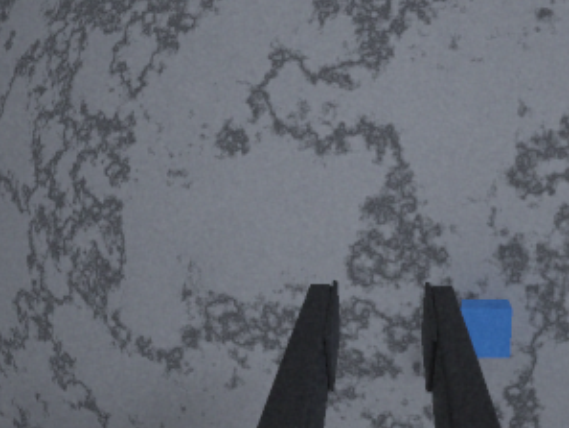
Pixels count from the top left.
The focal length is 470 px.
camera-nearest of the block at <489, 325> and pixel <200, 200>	block at <489, 325>
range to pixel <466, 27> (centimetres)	19.4
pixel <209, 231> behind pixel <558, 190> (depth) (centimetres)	6.5
